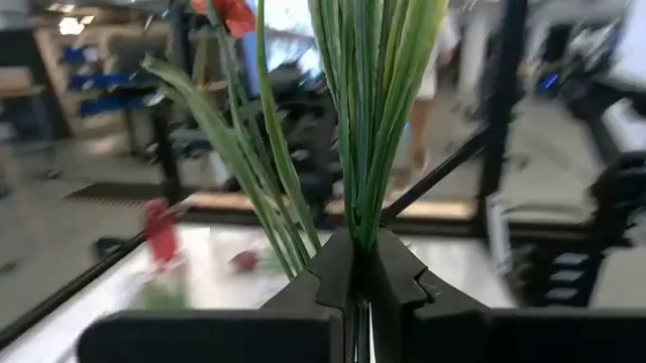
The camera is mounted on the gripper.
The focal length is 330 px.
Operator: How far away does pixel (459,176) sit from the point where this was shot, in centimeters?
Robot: 68.3
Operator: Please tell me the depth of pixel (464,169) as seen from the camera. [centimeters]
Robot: 66.1
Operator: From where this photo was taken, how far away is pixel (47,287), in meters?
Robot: 1.888
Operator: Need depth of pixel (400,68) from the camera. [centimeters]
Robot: 8.9
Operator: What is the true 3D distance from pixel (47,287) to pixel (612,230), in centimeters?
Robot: 256.8
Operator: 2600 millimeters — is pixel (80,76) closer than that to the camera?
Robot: No
